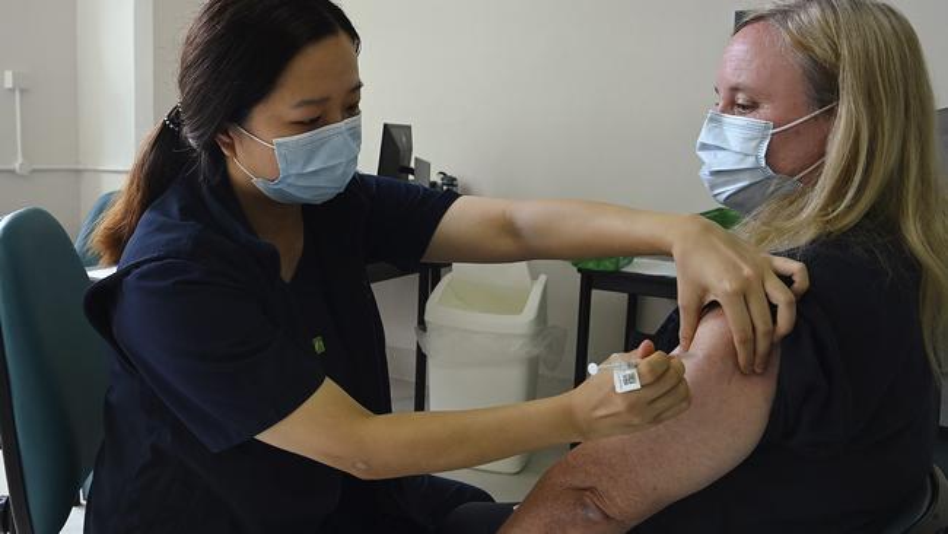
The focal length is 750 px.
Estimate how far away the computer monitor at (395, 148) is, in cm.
306.1
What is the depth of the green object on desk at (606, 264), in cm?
252.7
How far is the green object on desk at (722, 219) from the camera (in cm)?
222.9
